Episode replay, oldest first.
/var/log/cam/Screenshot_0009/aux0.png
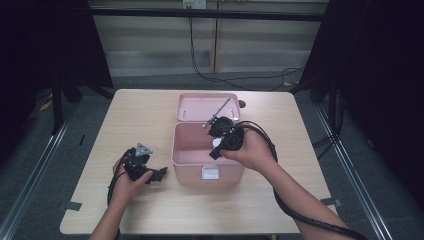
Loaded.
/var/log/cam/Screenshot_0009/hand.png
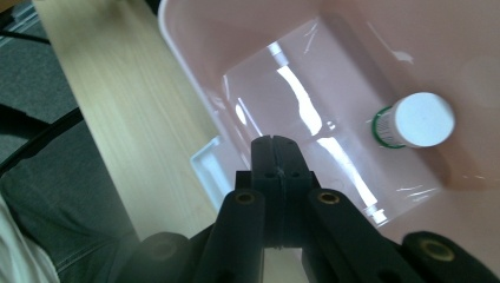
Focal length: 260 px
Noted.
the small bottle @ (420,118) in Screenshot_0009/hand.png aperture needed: 3.8 cm
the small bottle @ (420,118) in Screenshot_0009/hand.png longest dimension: 6.7 cm
